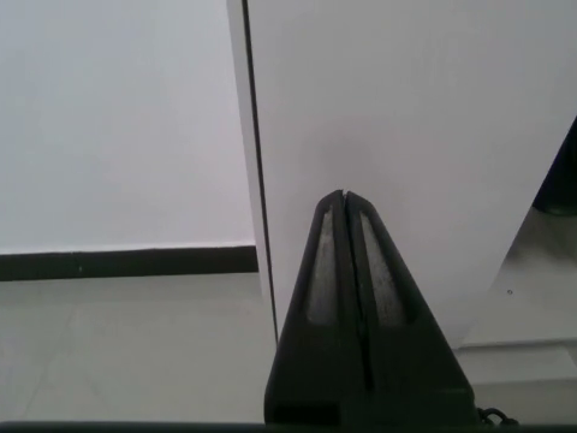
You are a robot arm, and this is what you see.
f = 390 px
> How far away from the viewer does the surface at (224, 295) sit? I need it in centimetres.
76.7 centimeters or so.
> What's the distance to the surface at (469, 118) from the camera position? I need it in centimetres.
Approximately 28.5 centimeters.
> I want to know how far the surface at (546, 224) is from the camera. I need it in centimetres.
That's 68.0 centimeters.
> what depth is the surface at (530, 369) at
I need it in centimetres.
It's roughly 62.0 centimeters from the lens.
